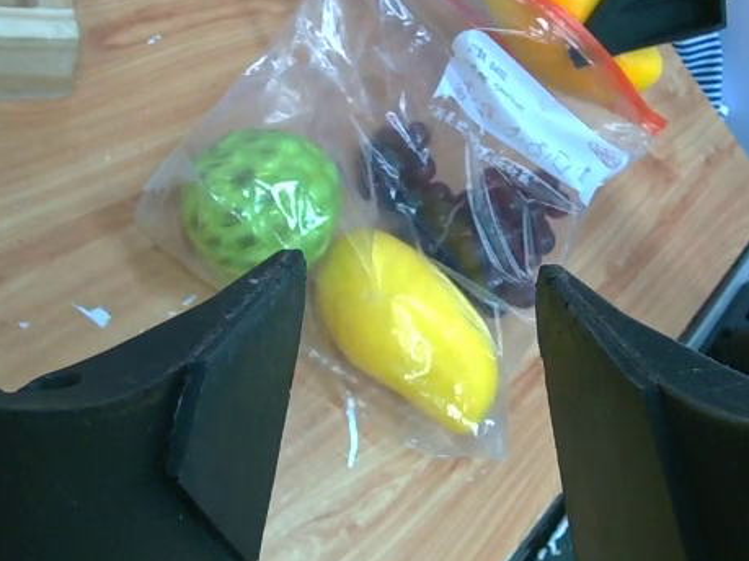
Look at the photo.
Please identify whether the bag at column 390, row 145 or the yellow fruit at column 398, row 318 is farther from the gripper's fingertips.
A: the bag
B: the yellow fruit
A: the bag
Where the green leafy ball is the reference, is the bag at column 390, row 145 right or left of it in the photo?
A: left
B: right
B: right
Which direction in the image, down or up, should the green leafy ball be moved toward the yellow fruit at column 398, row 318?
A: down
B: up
A: down
